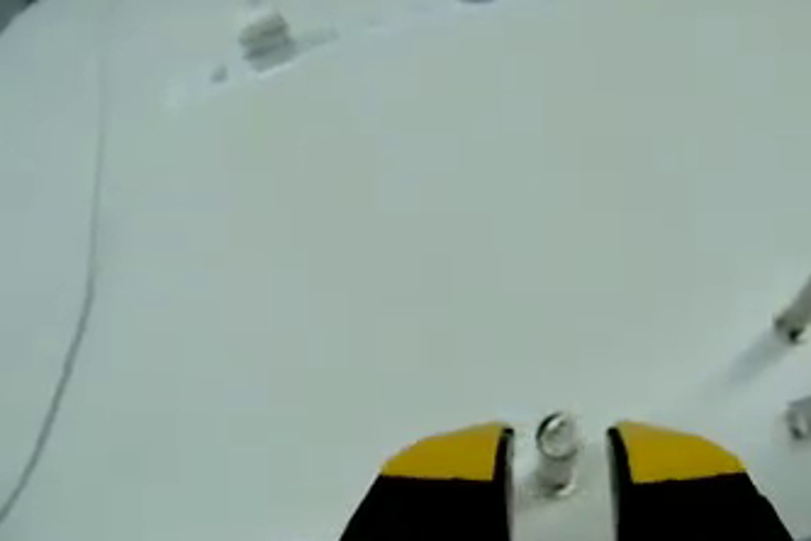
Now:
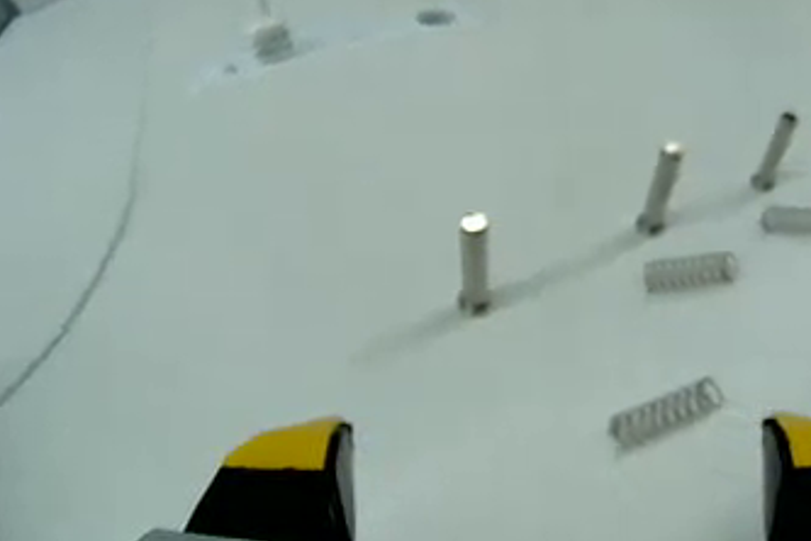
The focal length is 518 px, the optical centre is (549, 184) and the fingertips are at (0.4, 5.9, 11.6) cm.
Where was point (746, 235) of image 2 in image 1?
out of view
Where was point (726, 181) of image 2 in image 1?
out of view
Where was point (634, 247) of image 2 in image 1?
[769, 364]
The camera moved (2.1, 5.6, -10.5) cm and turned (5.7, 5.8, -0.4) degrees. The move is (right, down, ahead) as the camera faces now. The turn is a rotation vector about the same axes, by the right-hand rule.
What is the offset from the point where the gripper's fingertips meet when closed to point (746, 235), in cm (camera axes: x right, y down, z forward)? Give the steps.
In image 1: out of view, so can't triangulate
Estimated depth ≈ 30.7 cm
Right of the camera ≈ 12.3 cm
Down from the camera ≈ 3.2 cm
Offset = (right, down, depth) - fingertips = (12.3, 3.2, 30.7) - (0.4, 5.9, 11.6) = (11.9, -2.7, 19.1) cm
Between the fingers? no
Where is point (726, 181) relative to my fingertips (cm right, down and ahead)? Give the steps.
In image 1: out of view, so can't triangulate
Estimated depth ≈ 34.6 cm
Right of the camera ≈ 12.3 cm
Down from the camera ≈ -0.2 cm
Offset = (right, down, depth) - fingertips = (12.3, -0.2, 34.6) - (0.4, 5.9, 11.6) = (11.9, -6.1, 23.0) cm
Between the fingers? no
